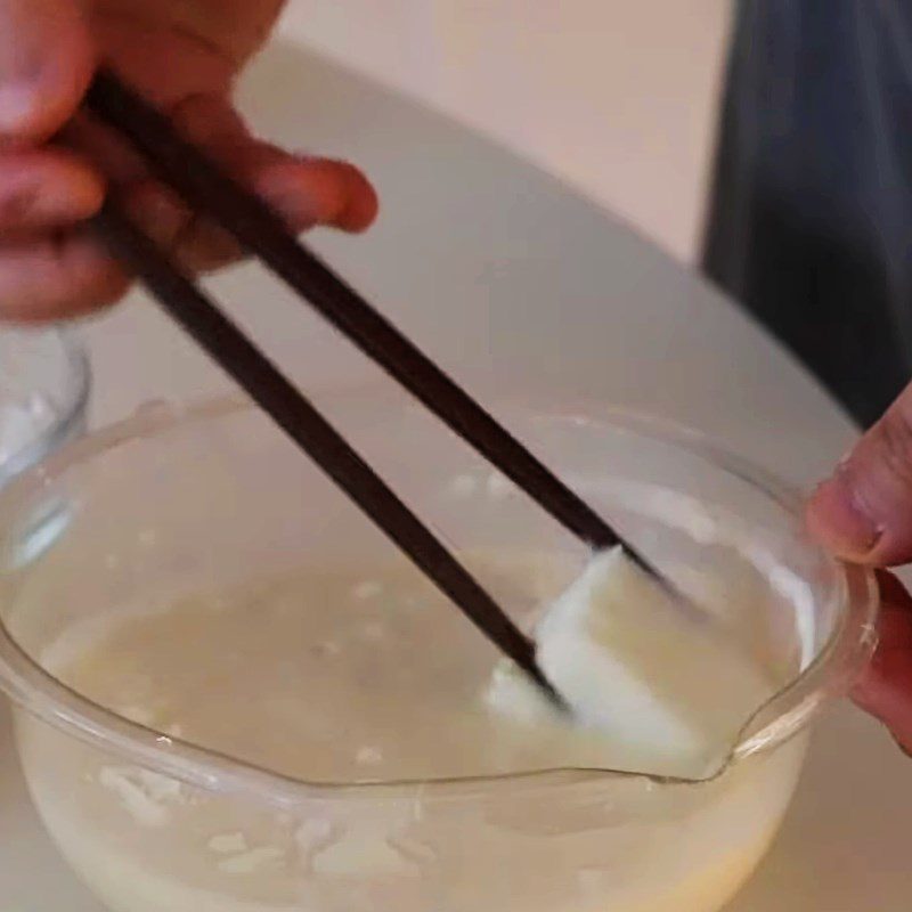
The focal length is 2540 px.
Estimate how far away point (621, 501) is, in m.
0.569
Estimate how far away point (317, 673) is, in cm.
51.8
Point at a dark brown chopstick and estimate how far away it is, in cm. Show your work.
Position in the image: (342, 306)
Edges: (96, 82), (666, 584)
Apparent size = sqrt((666 - 96)**2 + (584 - 82)**2) = 760 px
True size ~ 15.0 cm
Depth = focal length * true size / apparent size = 2540 * 15.0 / 760 = 50.1 cm
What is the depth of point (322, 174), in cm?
59.8
